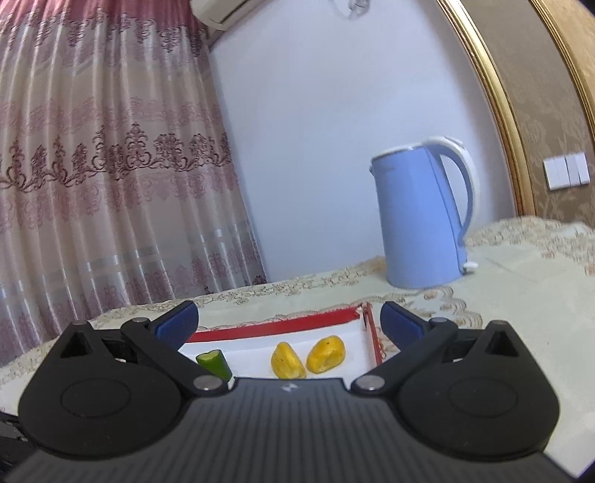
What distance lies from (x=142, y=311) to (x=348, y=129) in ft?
3.293

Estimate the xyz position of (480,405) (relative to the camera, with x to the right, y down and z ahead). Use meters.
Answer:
(0.041, 0.036, 0.040)

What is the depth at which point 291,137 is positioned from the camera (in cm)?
123.3

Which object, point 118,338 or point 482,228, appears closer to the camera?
point 118,338

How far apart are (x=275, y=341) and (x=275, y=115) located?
1157 mm

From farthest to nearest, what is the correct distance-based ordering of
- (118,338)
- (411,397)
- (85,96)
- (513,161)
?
(85,96) > (513,161) > (118,338) > (411,397)

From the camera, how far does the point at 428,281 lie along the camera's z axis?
39.7 centimetres

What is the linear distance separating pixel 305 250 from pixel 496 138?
97.0 centimetres

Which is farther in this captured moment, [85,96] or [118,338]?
[85,96]

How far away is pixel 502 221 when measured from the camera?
1.955 feet

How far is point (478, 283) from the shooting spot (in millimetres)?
340

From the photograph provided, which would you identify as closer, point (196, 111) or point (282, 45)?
point (282, 45)

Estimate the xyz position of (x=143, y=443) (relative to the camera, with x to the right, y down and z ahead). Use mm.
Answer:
(-26, 37, 34)

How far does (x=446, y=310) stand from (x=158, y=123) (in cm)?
133.0

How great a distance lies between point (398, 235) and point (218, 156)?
121.9 centimetres

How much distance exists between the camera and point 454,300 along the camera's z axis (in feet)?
1.058

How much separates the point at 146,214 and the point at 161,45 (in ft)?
3.283

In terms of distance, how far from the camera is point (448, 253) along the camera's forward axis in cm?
38.6

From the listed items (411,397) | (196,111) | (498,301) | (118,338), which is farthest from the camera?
(196,111)

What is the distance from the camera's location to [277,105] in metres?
1.229

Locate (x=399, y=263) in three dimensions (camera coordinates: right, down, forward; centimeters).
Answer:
(18.2, 4.5, 43.1)

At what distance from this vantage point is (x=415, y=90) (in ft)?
2.764

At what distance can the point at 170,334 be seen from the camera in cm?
9.8
